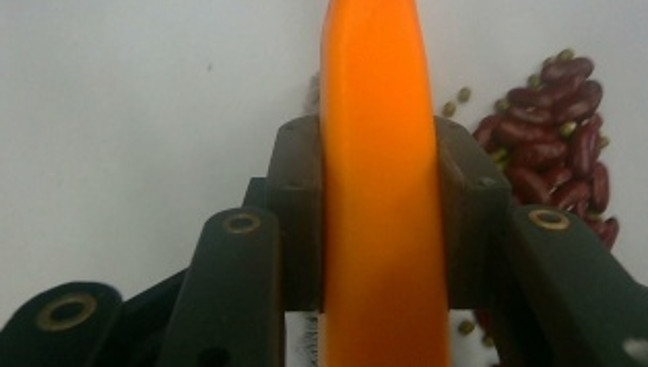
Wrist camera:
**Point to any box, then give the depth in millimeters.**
box not found

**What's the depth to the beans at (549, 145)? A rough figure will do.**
135 mm

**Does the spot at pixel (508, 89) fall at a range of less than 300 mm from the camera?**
yep

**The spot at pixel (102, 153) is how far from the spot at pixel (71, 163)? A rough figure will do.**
13 mm

